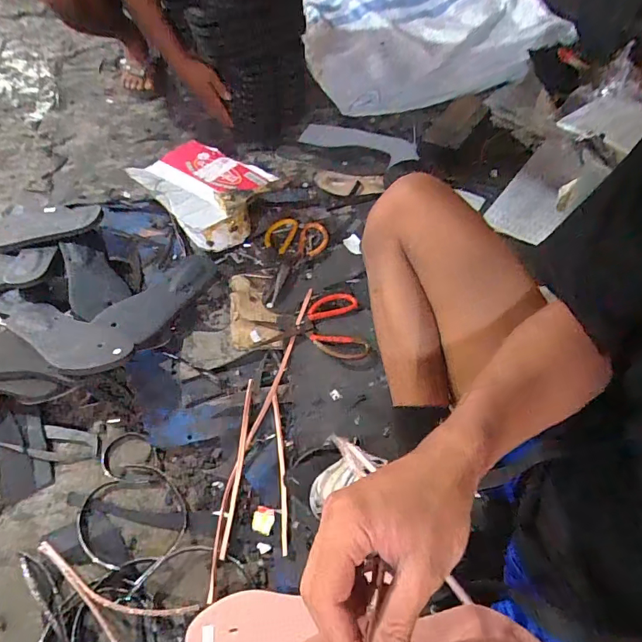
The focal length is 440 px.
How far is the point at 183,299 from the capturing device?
0.76 meters

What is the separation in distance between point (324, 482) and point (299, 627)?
0.16 meters

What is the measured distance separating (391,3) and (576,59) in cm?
65.3

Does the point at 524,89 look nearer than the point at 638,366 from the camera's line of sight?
No

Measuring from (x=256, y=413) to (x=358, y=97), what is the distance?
0.91m

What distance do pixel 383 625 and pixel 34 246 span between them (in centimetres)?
82.5

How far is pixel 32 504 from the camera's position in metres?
0.57

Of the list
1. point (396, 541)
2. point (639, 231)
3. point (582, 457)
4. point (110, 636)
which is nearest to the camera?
point (396, 541)

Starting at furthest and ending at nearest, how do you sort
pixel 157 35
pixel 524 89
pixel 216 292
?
pixel 524 89, pixel 157 35, pixel 216 292

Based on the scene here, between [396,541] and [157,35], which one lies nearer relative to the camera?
[396,541]

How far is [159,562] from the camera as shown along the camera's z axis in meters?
0.53

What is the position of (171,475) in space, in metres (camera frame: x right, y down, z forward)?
(-0.210, 0.216, 0.600)

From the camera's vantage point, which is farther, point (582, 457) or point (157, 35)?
point (157, 35)

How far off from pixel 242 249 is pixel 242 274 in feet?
0.23

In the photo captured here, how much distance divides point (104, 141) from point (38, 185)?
182 millimetres

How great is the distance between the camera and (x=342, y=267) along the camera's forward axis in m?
0.83

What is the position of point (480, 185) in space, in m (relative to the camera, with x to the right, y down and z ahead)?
(0.349, -0.297, 0.977)

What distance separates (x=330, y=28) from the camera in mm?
1472

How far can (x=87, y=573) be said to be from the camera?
20.35 inches

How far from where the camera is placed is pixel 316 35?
4.677 ft

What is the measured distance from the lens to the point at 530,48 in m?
1.20

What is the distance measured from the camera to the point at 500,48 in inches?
48.73

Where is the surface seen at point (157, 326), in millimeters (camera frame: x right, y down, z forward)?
(-275, 10, 727)
